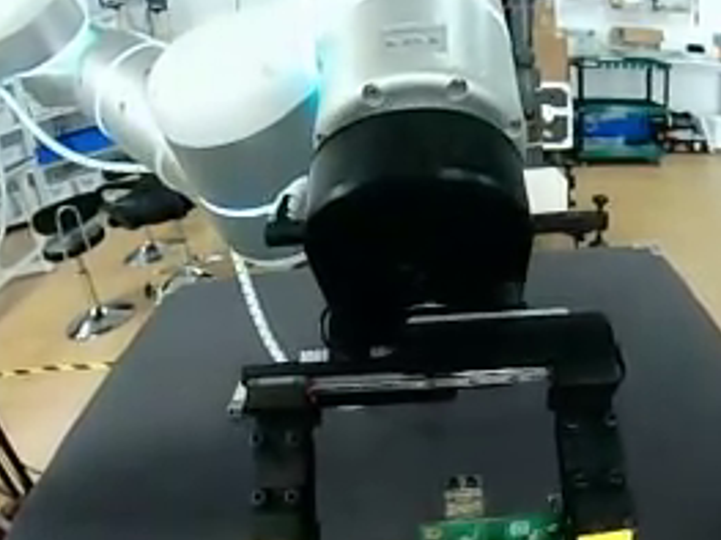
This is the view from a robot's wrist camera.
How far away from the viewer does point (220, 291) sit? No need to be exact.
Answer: about 0.77 meters
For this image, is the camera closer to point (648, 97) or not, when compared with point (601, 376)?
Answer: no
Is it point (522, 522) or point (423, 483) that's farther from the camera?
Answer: point (423, 483)
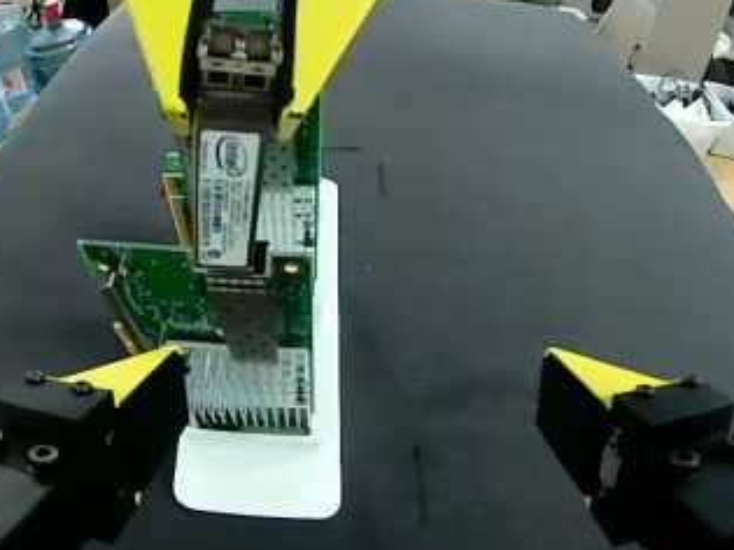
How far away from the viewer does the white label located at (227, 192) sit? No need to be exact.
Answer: about 0.10 meters
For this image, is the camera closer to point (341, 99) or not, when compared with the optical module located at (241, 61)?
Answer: no
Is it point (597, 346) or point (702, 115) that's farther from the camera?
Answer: point (702, 115)
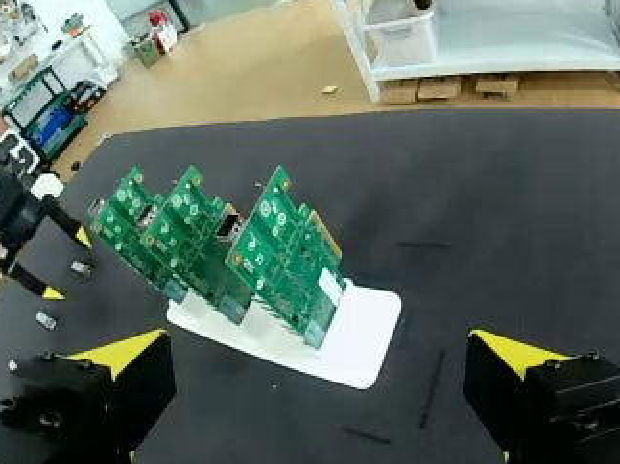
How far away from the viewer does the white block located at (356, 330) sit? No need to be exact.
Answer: about 0.30 meters
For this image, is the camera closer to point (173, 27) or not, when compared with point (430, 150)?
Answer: no
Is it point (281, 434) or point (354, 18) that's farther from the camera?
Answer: point (354, 18)
